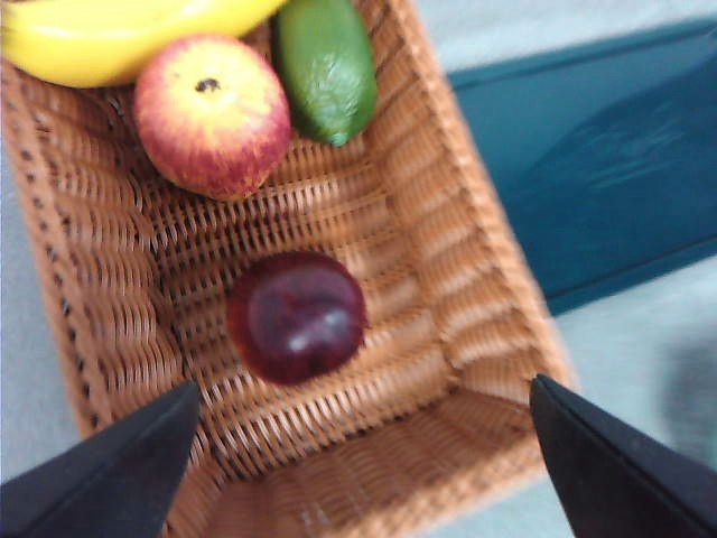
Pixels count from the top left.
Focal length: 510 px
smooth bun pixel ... Not in frame.
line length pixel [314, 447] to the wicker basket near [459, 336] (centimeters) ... 9.3
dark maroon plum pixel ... [296, 316]
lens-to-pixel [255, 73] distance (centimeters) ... 22.4
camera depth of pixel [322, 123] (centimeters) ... 25.4
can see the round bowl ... NO.
